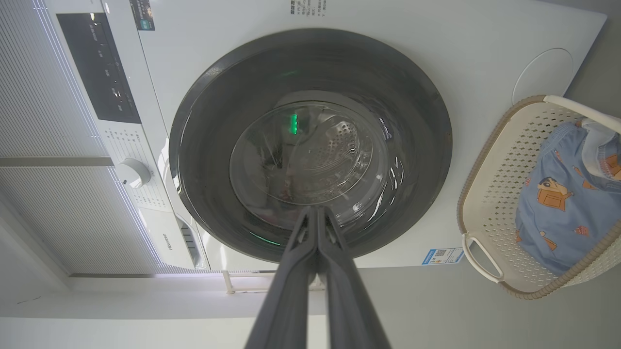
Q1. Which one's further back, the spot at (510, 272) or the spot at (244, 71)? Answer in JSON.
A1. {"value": "spot at (510, 272)"}

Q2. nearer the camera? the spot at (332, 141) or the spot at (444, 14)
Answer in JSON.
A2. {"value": "spot at (444, 14)"}

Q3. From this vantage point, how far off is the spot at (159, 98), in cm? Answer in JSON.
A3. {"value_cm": 36.0}

